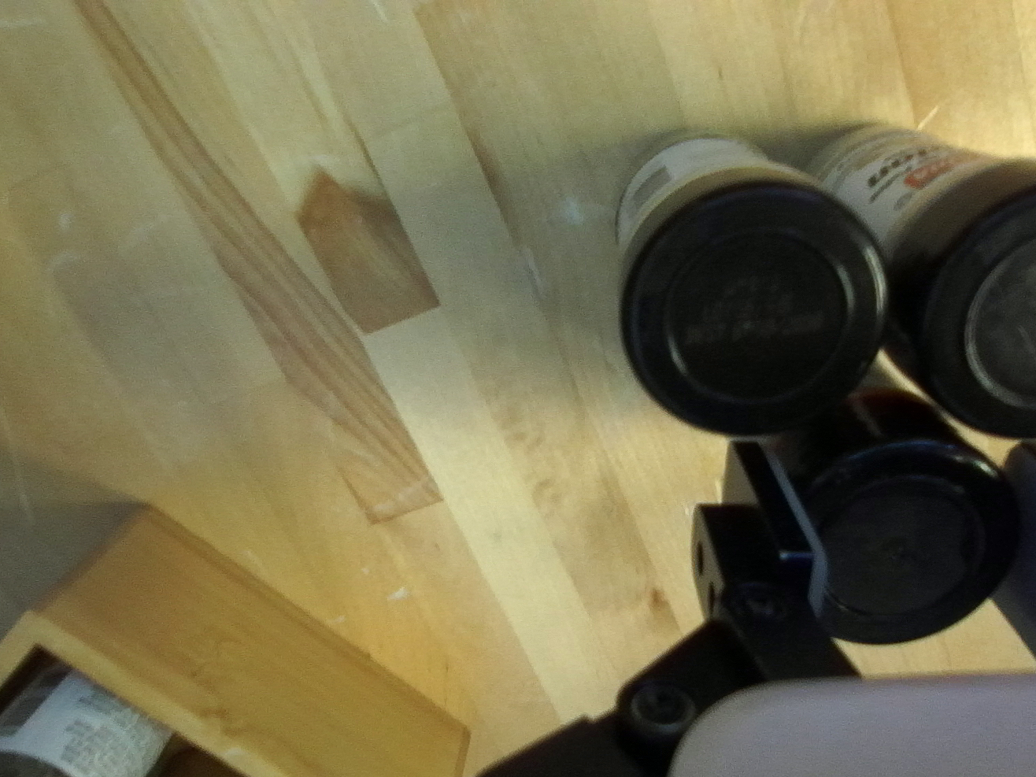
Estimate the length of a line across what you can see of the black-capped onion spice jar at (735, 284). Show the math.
Actual size ≈ 4.1 cm
Endpoints: (623, 289), (883, 278)
Apparent size = √((883 − 623)² + (289 − 278)²) = 260 px
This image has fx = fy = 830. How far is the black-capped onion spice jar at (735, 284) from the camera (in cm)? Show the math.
Depth = focal length × actual size / apparent size = 830 × 4.1 / 260 = 13.1 cm
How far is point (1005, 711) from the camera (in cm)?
7.7
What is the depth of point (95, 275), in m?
0.25
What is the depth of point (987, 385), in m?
0.14
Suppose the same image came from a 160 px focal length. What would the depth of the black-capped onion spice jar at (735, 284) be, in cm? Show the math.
Depth = focal length × actual size / apparent size = 160 × 4.1 / 260 = 2.5 cm
